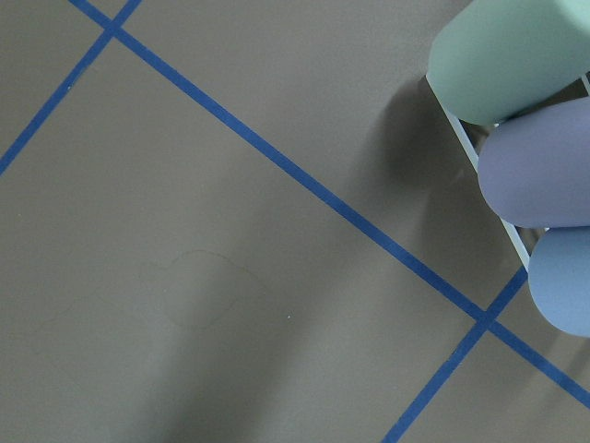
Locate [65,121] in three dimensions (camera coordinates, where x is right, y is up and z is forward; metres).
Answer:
(-0.198, 0.085, 0.367)

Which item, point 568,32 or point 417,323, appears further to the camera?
point 417,323

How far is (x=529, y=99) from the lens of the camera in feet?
0.806

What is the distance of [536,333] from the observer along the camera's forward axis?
1.107 feet

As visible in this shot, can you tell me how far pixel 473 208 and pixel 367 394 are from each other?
173mm

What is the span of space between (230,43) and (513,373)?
0.355m

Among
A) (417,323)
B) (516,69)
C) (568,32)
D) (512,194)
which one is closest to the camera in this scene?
(568,32)

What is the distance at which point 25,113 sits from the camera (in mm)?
369

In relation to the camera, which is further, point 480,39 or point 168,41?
point 168,41

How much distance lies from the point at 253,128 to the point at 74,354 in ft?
0.799

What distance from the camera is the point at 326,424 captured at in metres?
0.344

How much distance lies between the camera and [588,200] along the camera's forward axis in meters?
0.217

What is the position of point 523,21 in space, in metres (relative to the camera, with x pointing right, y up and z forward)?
(0.111, 0.096, 0.206)

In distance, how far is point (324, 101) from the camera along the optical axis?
0.354 meters

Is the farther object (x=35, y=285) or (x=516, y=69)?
(x=35, y=285)

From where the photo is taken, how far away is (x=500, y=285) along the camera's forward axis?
1.117ft

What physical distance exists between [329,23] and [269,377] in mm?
297

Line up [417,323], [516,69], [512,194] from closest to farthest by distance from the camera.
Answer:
[516,69] < [512,194] < [417,323]

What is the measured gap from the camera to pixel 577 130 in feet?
0.699

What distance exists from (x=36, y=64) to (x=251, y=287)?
10.64 inches

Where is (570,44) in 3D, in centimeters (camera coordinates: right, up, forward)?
(12.9, 8.2, 19.8)

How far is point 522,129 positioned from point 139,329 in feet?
1.049

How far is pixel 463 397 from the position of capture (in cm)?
33.9
